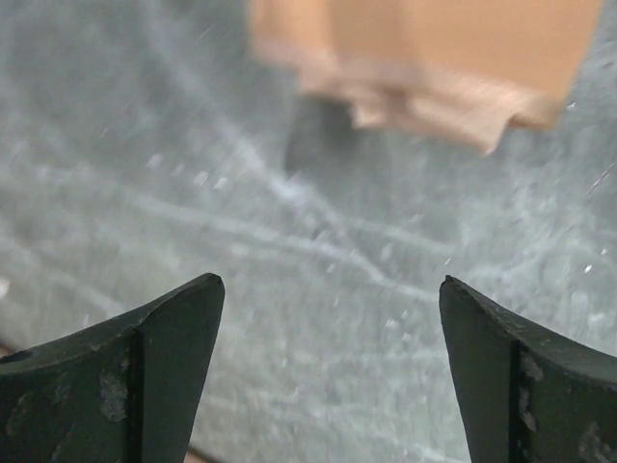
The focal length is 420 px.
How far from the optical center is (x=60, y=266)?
0.236 meters

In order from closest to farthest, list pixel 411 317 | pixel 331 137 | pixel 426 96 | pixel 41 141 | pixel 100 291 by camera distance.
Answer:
pixel 426 96 < pixel 331 137 < pixel 41 141 < pixel 411 317 < pixel 100 291

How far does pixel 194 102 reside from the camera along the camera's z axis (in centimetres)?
17.6

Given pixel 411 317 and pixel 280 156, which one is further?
pixel 411 317

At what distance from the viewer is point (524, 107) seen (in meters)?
0.126

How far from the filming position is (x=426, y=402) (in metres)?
0.258

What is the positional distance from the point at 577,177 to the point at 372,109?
4.00 inches

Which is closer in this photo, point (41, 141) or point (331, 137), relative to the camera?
point (331, 137)

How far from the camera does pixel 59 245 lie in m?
0.228

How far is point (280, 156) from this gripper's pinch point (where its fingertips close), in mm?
64

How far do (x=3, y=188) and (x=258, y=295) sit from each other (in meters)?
0.133

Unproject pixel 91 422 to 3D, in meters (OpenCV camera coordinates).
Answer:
(-0.039, 0.034, 0.077)

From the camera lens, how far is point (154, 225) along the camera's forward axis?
0.695ft

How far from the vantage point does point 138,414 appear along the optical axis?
0.094 m

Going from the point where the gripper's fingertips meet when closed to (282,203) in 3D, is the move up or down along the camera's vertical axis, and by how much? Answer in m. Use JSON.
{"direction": "up", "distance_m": 0.032}

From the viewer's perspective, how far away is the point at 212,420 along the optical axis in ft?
0.971

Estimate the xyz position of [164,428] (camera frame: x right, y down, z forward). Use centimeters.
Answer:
(-3.6, 5.0, 10.7)

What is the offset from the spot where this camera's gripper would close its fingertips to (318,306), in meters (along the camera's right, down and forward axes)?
(-0.002, 0.022, 0.077)

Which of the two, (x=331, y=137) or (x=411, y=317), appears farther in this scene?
(x=411, y=317)

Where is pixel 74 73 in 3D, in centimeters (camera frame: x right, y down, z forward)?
(-9.4, -6.4, 17.7)

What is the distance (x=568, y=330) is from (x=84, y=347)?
22.6 centimetres

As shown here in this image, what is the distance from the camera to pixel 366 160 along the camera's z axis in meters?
0.178

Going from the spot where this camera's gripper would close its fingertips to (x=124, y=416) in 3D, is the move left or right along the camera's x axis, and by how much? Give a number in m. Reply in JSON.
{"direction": "left", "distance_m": 0.045}

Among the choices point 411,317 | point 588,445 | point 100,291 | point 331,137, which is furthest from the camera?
point 100,291

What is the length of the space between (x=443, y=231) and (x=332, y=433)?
0.583ft

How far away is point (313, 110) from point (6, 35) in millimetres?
123
